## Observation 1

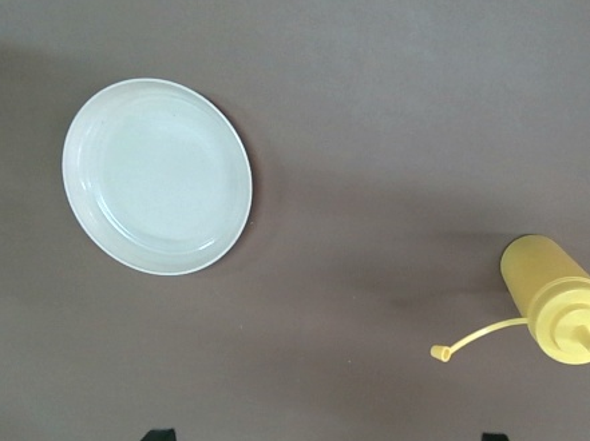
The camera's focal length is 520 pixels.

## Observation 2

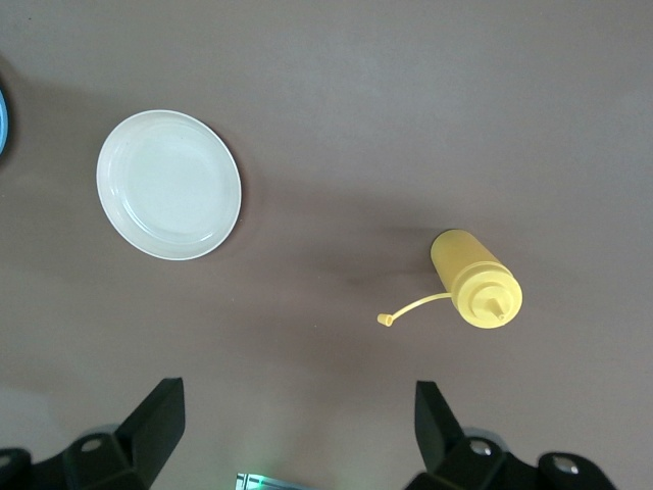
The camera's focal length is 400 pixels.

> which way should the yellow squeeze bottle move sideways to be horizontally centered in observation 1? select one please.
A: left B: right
A
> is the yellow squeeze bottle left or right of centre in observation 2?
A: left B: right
B
